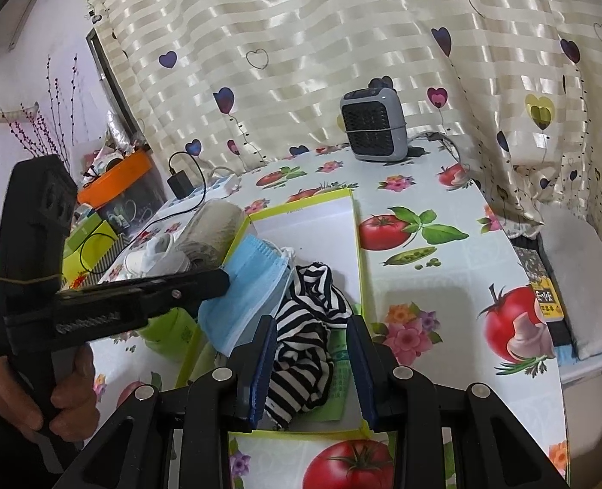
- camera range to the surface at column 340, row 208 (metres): 0.35
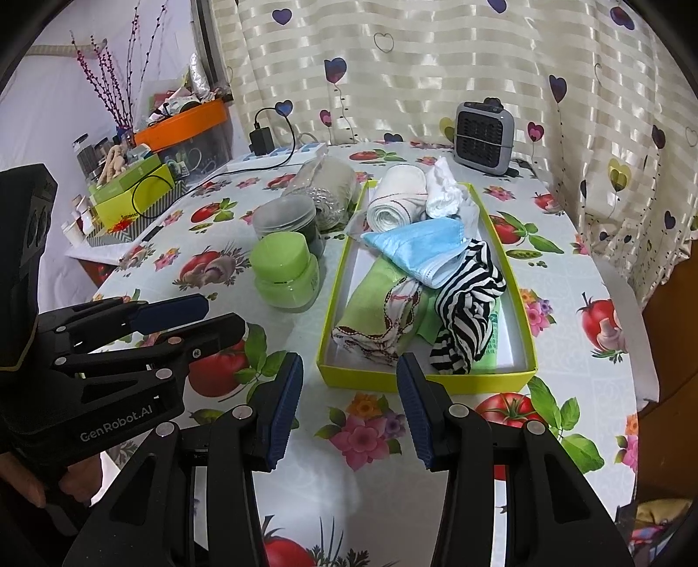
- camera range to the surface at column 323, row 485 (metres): 0.14
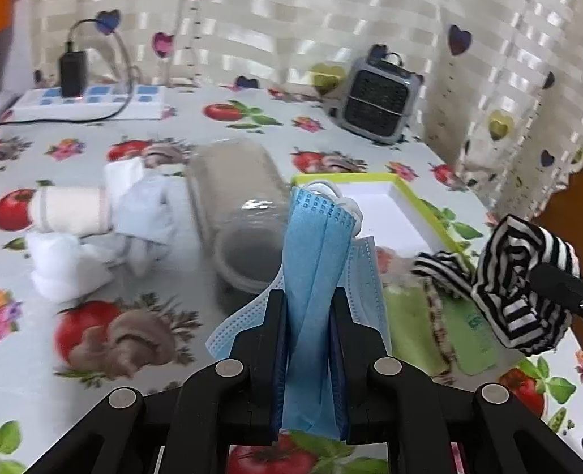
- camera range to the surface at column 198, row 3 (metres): 0.46
